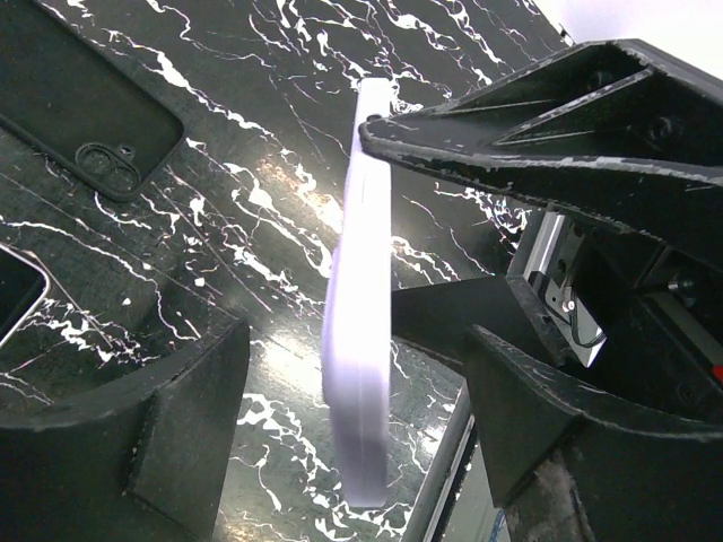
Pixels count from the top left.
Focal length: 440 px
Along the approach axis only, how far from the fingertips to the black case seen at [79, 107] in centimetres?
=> 18.6 cm
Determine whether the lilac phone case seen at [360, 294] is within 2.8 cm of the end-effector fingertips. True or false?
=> false
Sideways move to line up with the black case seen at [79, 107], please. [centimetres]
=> left by 18.6 cm
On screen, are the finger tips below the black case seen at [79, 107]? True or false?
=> true
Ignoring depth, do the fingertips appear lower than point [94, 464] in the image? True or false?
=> false
